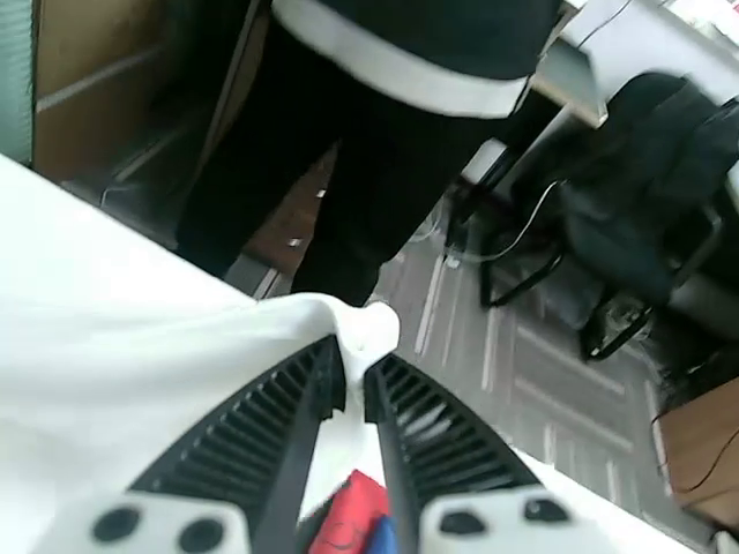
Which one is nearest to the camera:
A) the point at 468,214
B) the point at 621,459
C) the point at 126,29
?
the point at 126,29

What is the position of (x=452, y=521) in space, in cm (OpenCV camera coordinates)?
(1.0, 3.5, 7.5)

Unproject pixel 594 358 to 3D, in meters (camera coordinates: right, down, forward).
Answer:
(0.745, 0.282, 1.817)

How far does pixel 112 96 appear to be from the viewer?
131.5cm

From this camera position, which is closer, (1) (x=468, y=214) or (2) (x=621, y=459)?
(2) (x=621, y=459)

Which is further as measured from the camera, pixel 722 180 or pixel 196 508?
pixel 722 180

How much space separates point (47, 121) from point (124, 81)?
0.273 metres

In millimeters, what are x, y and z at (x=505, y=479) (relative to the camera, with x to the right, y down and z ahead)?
(21, 33, 86)

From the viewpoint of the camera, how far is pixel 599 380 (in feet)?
5.799

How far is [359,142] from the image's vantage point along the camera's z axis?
2.380 feet

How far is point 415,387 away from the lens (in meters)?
0.113

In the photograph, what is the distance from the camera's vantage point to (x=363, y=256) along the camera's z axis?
0.851 meters

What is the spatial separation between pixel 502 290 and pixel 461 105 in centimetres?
127.6

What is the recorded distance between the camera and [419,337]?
1494mm

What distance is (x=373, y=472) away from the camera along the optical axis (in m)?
0.364

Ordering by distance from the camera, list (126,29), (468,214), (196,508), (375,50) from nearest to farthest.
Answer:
(196,508) < (375,50) < (126,29) < (468,214)

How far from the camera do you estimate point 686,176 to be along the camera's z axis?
1.713 metres

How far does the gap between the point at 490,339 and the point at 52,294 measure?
4.572 ft

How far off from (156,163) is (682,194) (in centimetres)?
164.5

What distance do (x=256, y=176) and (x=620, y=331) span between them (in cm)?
149.9

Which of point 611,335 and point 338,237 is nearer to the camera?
point 338,237

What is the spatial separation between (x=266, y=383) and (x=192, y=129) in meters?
1.667

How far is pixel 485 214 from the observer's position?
207.0 centimetres
